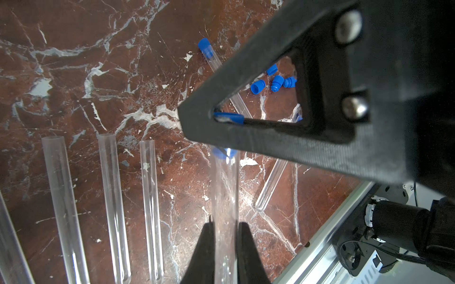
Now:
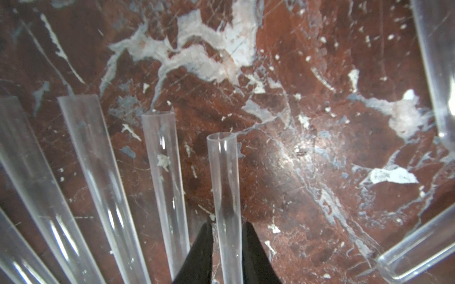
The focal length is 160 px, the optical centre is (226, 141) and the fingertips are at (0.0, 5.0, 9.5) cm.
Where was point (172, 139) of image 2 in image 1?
[152, 153]
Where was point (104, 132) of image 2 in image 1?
[115, 153]
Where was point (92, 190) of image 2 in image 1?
[105, 192]
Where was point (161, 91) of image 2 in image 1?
[147, 133]
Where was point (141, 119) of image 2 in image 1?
[135, 145]
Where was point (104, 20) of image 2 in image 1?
[123, 106]
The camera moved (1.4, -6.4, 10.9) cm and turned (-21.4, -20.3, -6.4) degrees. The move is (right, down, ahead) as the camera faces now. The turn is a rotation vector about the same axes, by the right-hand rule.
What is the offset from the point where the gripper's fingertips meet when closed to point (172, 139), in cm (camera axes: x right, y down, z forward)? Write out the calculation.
Same point in image 1: (152, 153)
Lens distortion: small
Without the rotation = (152, 153) rotated by (21.4, 20.3, 6.4) degrees = (214, 88)
Disparity in y = 88 - 139 = -51 px
Pixels from centre = 88 - 141 = -53 px
Depth = (focal length * move down - pixels from centre * move ahead) / disparity = (160 * (-6.4) - (-53) * 10.9) / (-51) = (-1024 - (-577.7)) / (-51) = -446.3 / (-51) = 8.8 cm
Right of the camera = (x - centre x) * depth / focal length = (172 - 226) * 8.8 / 160 = -3.0 cm
Down from the camera = (y - centre y) * depth / focal length = (139 - 141) * 8.8 / 160 = -0.1 cm
Offset = (right, down, depth) - fingertips = (-3.0, -0.1, 8.8) - (0.0, 5.0, 9.5) = (-3.0, -5.1, -0.7) cm
Between the fingers? no
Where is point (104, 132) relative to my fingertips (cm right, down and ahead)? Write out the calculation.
Same point in image 1: (115, 153)
Lens distortion: small
Without the rotation = (115, 153) rotated by (21.4, 20.3, 6.4) degrees = (184, 86)
Disparity in x = 184 - 104 = 80 px
Pixels from centre = 184 - 226 = -42 px
Depth = (focal length * move right - pixels from centre * move ahead) / disparity = (160 * 1.4 - (-42) * 10.9) / 80 = (224 - (-457.8)) / 80 = 681.8 / 80 = 8.5 cm
Right of the camera = (x - centre x) * depth / focal length = (104 - 226) * 8.5 / 160 = -6.5 cm
Down from the camera = (y - centre y) * depth / focal length = (132 - 141) * 8.5 / 160 = -0.5 cm
Offset = (right, down, depth) - fingertips = (-6.5, -0.5, 8.5) - (0.0, 5.0, 9.5) = (-6.5, -5.5, -1.0) cm
Between the fingers? no
